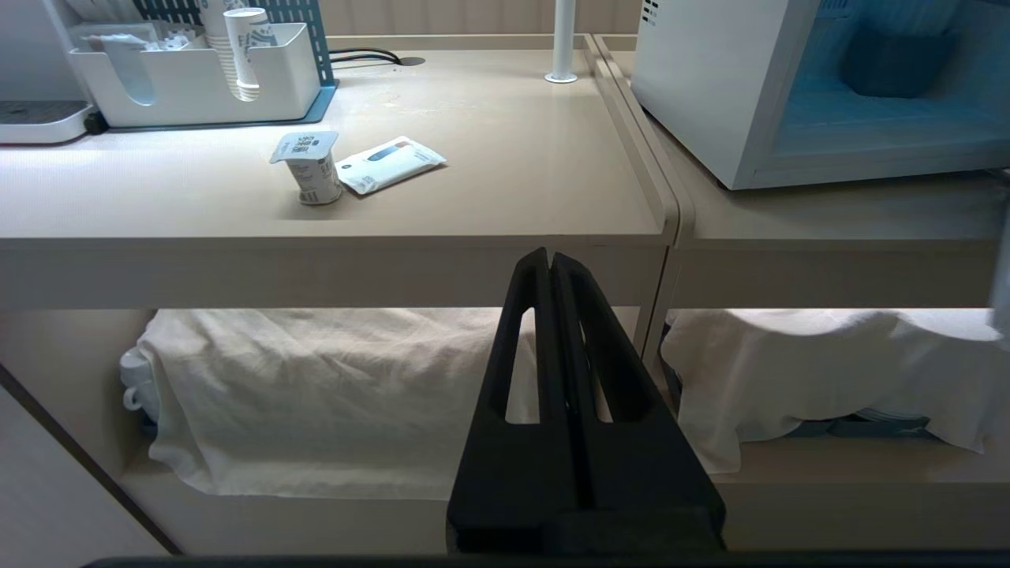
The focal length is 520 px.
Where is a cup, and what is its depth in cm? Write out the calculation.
Position in the image: (250, 30)
Edge pixels: (232, 49), (276, 39)
Size in the image = sqrt((276 - 232)**2 + (49 - 39)**2) = 45 px
Actual size ~ 5.8 cm
Distance from the camera = focal length * actual size / size in the image = 520 * 5.8 / 45 = 67.0 cm
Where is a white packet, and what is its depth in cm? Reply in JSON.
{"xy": [401, 158], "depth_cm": 63.3}
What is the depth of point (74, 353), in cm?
76.1
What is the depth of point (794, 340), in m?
0.767
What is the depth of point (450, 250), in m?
0.522
